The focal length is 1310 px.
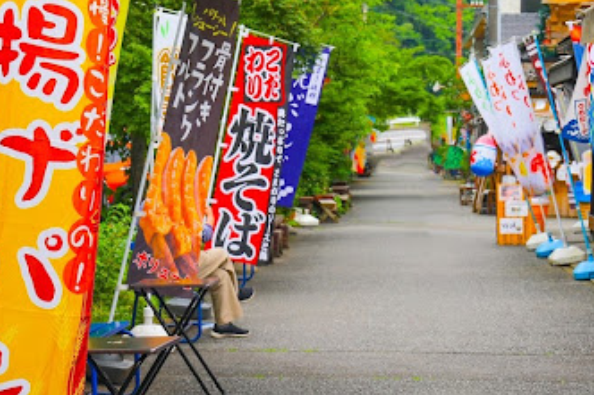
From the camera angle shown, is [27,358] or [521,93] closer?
[27,358]

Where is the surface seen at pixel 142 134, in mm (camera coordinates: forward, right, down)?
(16781, -1947, -789)

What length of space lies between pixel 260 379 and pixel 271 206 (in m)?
3.86

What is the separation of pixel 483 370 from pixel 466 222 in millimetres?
20444

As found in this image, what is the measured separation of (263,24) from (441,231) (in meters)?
12.8

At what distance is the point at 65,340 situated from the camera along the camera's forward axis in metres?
5.51

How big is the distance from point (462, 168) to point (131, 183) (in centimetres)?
3408

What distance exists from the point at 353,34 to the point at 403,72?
67.1 ft

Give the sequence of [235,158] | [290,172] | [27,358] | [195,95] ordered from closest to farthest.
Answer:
[27,358] → [195,95] → [235,158] → [290,172]

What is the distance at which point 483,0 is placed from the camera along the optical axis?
196 feet

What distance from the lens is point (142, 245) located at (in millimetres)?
9948

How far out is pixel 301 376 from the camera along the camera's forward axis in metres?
10.8

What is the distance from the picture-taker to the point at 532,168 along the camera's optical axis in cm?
2129

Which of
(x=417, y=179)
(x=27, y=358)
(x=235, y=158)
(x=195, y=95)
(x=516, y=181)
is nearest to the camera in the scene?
(x=27, y=358)

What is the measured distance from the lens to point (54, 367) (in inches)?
215

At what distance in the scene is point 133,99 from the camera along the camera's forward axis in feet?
49.3

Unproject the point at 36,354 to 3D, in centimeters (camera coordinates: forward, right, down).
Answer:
(543, -106, 64)

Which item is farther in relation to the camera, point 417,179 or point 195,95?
point 417,179

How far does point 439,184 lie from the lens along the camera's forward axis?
55.8 m

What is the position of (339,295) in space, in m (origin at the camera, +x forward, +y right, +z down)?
(16.80, 0.54, 1.27)

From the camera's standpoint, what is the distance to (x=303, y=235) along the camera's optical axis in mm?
27944

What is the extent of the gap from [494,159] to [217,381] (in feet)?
70.3

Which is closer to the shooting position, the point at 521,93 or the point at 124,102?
the point at 124,102
